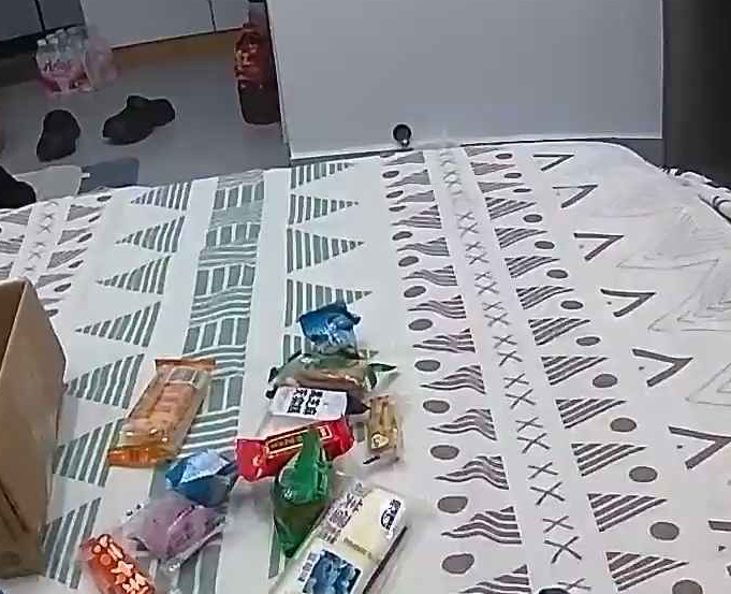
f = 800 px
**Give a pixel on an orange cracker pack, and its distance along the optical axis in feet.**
(161, 411), 1.7 ft

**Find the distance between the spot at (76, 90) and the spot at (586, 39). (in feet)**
5.9 ft.

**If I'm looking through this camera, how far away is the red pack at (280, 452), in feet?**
1.5 ft.

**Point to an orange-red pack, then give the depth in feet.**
(123, 574), 1.3 ft

